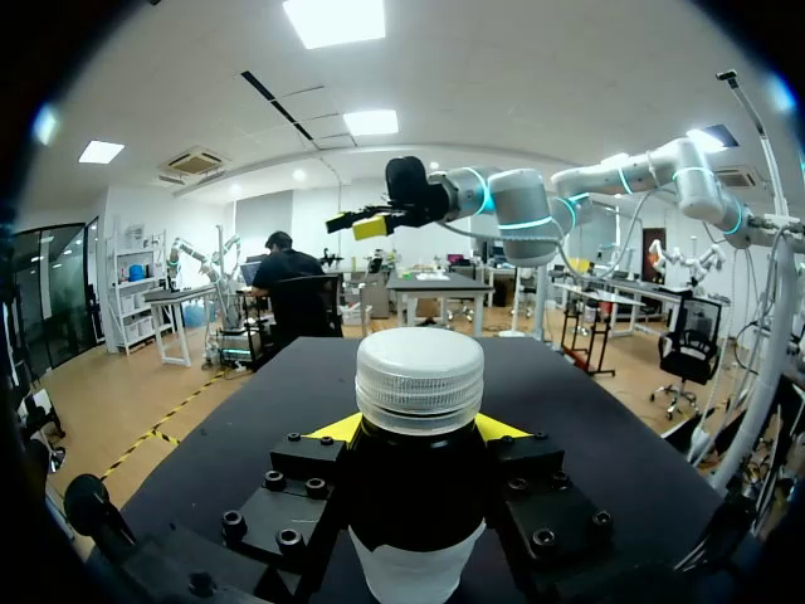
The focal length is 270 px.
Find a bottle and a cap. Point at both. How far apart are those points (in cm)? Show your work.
Bottle: at (418, 493), depth ≈ 7.8 cm
Cap: at (420, 376), depth ≈ 7.9 cm
Difference across the image ≈ 4.4 cm
Depth difference = 7.9 − 7.8 = 0.1 cm
Straight-line distance = √(difference across the image² + depth difference²) = √(4.4² + 0.1²) = 4.4 cm
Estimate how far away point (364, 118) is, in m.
2.214
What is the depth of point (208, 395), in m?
1.653
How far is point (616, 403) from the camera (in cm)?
35.2
